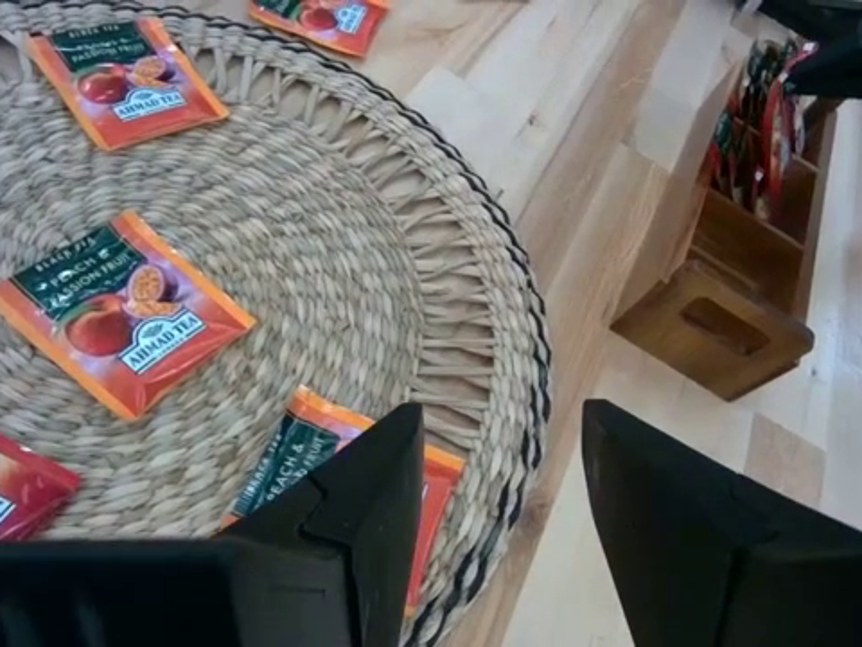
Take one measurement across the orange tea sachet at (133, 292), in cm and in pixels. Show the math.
Real span ≈ 6.4 cm
Edges: (65, 370), (171, 250)
Span in the image = √((171 - 65)² + (370 - 250)²) = 160 px
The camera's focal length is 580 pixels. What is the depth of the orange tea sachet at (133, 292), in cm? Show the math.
Depth = focal length × real span / span in the image = 580 × 6.4 / 160 = 23.2 cm
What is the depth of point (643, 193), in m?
0.381
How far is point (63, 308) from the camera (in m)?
0.222
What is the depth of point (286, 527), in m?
0.062
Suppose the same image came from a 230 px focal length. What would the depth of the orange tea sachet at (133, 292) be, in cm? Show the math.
Depth = focal length × real span / span in the image = 230 × 6.4 / 160 = 9.2 cm
